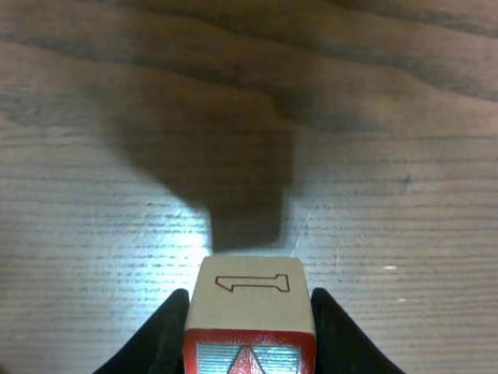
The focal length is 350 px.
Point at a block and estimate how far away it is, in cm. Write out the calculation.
Position in the image: (248, 337)
Edge pixels: (187, 318), (312, 318)
Size in the image = 312 - 187 = 125 px
True size ~ 2.8 cm
Distance = focal length * true size / size in the image = 350 * 2.8 / 125 = 7.8 cm
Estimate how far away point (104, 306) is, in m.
0.131
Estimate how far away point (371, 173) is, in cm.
11.8
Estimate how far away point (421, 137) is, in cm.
11.4
